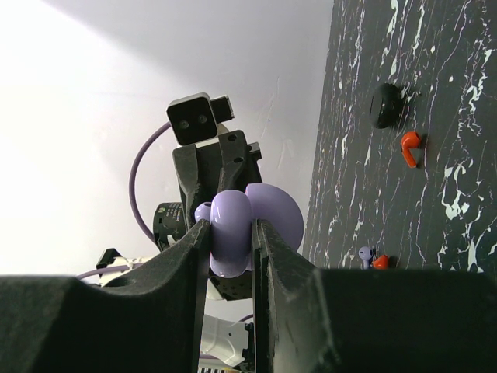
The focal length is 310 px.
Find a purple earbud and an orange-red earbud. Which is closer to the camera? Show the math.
Purple earbud: pixel (365, 252), depth ≈ 35.5 cm
Orange-red earbud: pixel (411, 140), depth ≈ 27.0 cm
Depths: 27.0 < 35.5
Answer: orange-red earbud
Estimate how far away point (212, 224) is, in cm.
14.2
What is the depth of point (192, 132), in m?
0.294
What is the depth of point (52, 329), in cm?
3.0
